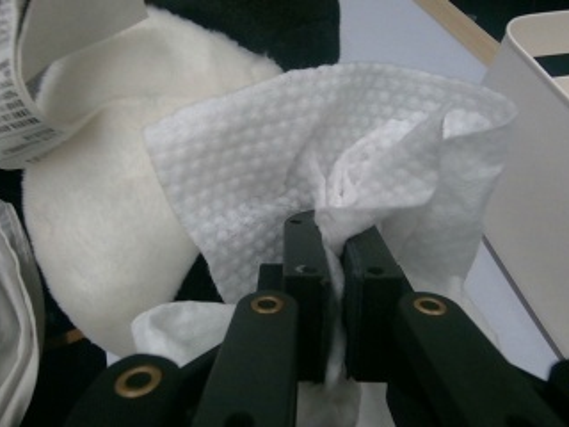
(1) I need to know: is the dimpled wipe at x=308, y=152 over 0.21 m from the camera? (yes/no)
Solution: no
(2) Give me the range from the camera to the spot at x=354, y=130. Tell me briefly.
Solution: The depth is 0.110 m.
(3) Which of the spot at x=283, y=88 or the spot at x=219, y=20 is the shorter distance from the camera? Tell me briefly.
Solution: It's the spot at x=283, y=88.
